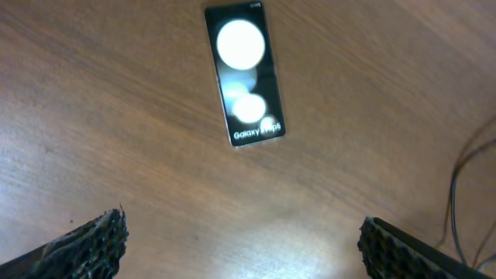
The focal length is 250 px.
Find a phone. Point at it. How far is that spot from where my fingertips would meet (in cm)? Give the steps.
Where the fingertips would meet: pixel (246, 229), depth ≈ 9.5 cm
Phone: pixel (236, 24), depth ≈ 29.3 cm
Forward = object depth − fingertip depth = 29.3 − 9.5 = 19.8 cm
Right of the fingertips ≈ -1.3 cm
Down from the fingertips ≈ -16.9 cm
Total distance = √(forward² + right² + down²) = √(19.8² + (-1.3)² + (-16.9)²) = 26.1 cm
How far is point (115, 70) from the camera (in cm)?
28.0
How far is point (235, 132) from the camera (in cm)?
30.9
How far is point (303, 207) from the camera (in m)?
0.342
